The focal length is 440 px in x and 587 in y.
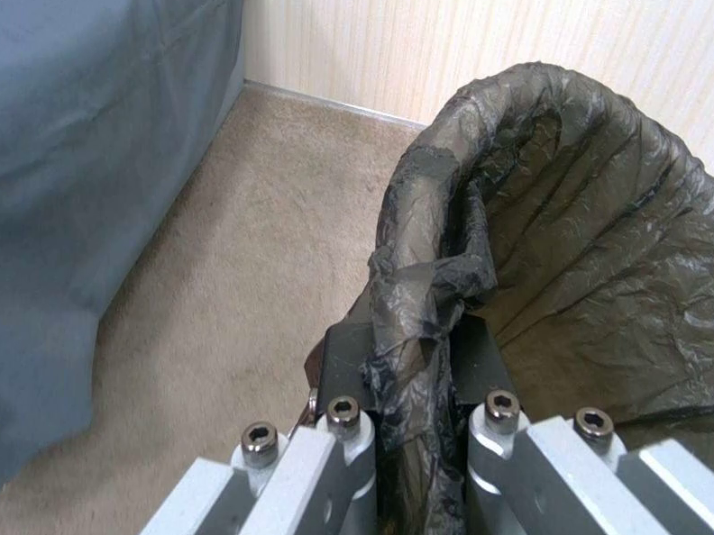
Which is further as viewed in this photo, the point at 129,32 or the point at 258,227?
the point at 258,227

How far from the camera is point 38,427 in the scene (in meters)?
0.329

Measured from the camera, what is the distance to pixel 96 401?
499mm

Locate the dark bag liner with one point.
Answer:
(620, 249)

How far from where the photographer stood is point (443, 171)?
0.443 ft

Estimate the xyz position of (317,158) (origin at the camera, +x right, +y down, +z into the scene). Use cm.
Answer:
(-7.4, -15.1, 82.4)

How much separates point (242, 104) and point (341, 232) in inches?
13.13

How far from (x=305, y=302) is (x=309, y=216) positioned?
14.5cm

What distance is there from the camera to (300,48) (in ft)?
2.917

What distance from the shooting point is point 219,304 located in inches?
23.60

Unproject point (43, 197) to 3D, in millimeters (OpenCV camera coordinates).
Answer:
(-226, -38, 320)

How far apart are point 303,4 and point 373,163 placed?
26.3 centimetres

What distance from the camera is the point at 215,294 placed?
1.997 ft

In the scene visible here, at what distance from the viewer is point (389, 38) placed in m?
0.858

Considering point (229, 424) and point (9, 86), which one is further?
point (229, 424)

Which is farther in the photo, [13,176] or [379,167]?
[379,167]

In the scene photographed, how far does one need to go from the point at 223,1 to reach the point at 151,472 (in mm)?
464

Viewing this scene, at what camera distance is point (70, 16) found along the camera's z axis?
36.6 cm
